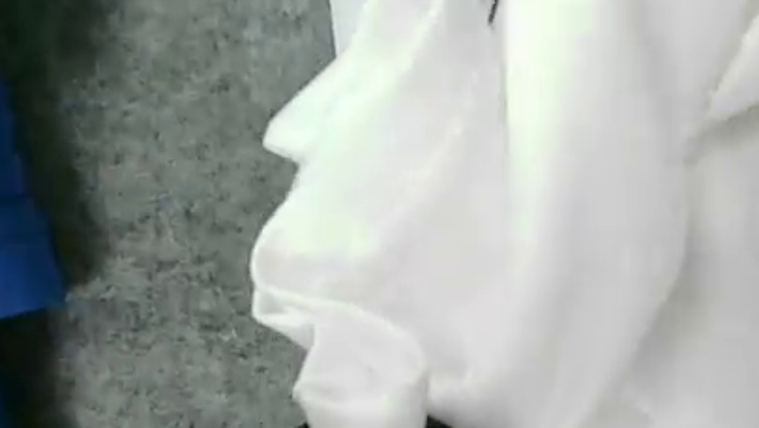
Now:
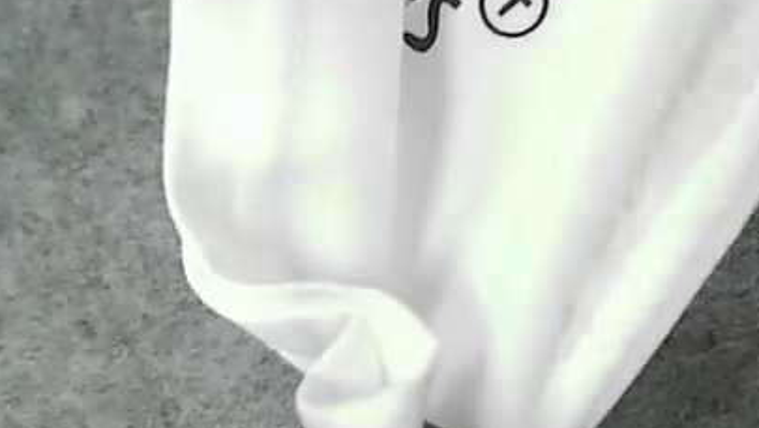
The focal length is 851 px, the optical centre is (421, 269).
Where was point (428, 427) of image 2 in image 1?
moved
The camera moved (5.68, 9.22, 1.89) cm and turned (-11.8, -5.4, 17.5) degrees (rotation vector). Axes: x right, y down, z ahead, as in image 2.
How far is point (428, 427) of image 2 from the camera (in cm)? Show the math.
In image 1: it moved, so can't triangulate
Estimated depth ~ 12.6 cm
